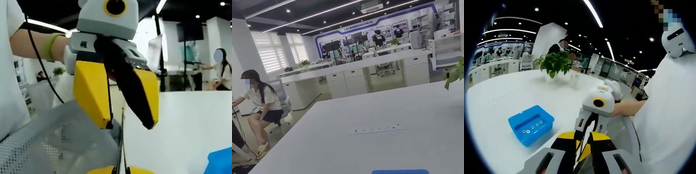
front-most of the spot at pixel (x=56, y=24), the spot at pixel (x=47, y=146): The spot at pixel (x=47, y=146)
the spot at pixel (x=181, y=68) camera depth: 80.9 inches
larger camera distance the spot at pixel (x=211, y=25) or the spot at pixel (x=183, y=147): The spot at pixel (x=211, y=25)
distance the spot at pixel (x=153, y=46) to the spot at pixel (x=73, y=142): 33.8 inches
nearer the camera, the spot at pixel (x=153, y=46) or the spot at pixel (x=73, y=142): The spot at pixel (x=73, y=142)
